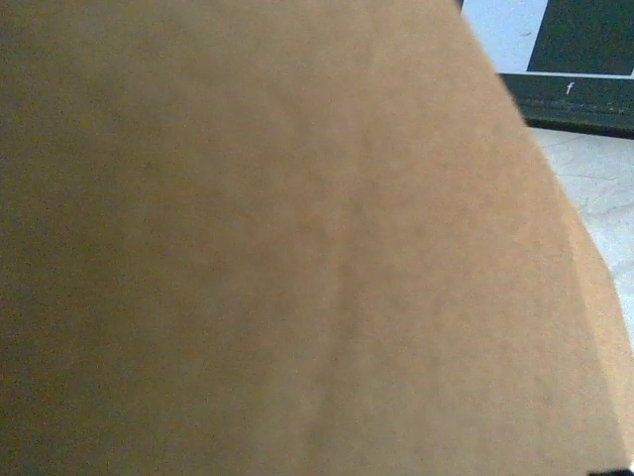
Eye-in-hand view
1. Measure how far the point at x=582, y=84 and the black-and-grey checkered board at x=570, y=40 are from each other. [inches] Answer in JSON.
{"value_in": 0.8}
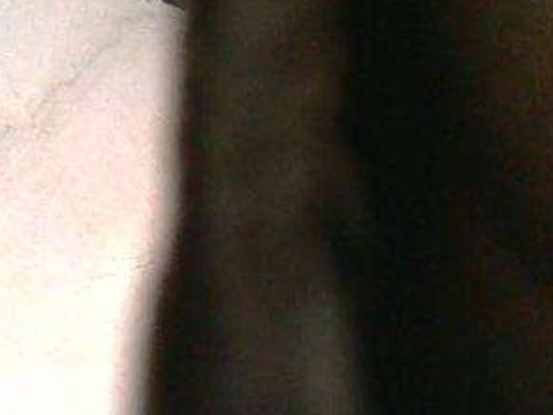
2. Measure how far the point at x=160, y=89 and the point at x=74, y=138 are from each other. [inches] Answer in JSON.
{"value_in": 1.6}
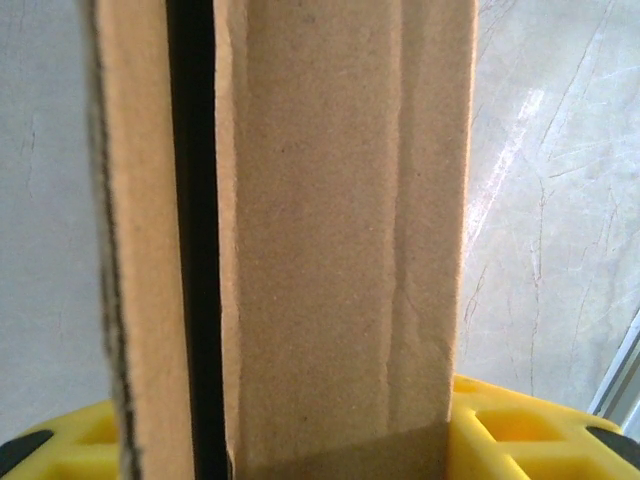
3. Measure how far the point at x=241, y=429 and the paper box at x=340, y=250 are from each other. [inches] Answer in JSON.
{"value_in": 1.2}
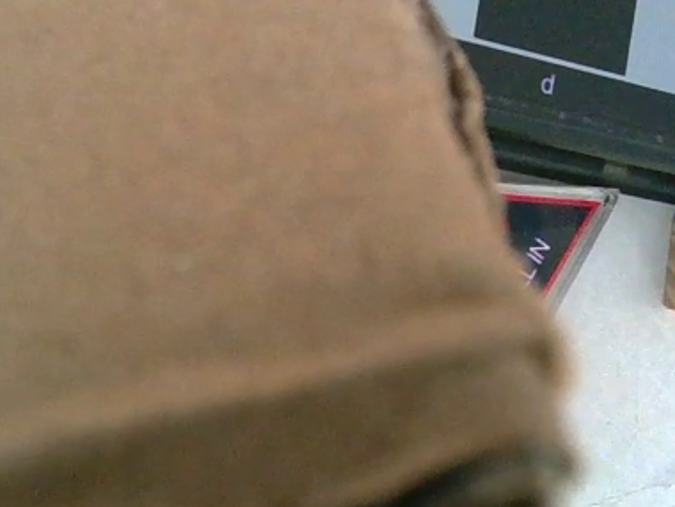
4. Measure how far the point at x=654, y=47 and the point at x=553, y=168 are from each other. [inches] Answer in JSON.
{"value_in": 1.7}
